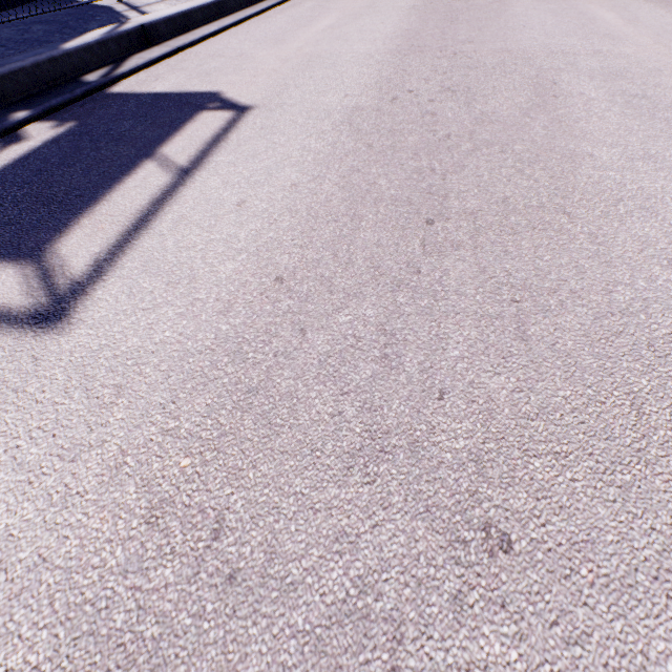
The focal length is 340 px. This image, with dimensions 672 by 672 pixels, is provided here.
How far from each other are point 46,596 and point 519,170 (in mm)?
2467

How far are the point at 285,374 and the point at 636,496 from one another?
955 millimetres

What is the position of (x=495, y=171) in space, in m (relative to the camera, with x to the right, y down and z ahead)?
(0.88, -0.90, 1.85)

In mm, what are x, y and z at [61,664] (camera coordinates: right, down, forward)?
(-542, 648, 663)

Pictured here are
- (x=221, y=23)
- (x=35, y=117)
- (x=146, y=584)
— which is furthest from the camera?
(x=221, y=23)

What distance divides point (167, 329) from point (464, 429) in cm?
105

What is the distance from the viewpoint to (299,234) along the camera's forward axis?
5.12 ft

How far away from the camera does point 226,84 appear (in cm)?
321

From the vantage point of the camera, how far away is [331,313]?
1230mm

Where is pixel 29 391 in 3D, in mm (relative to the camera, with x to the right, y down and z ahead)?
(-984, 177, 1080)

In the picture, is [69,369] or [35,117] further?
[35,117]

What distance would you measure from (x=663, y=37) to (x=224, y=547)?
5825 millimetres

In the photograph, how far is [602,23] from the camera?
4062 millimetres

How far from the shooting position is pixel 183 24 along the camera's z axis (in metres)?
4.71

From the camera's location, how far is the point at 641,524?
0.76 meters

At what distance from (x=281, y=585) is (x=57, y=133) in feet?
11.3

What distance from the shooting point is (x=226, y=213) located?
1.71 metres

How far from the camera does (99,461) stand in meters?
0.92

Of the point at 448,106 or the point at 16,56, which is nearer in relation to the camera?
the point at 448,106

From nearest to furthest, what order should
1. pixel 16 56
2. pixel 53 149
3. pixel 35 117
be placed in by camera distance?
pixel 53 149 → pixel 35 117 → pixel 16 56

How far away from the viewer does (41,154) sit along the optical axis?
7.65ft

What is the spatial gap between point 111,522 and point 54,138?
3.03 metres

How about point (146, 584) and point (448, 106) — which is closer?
point (146, 584)
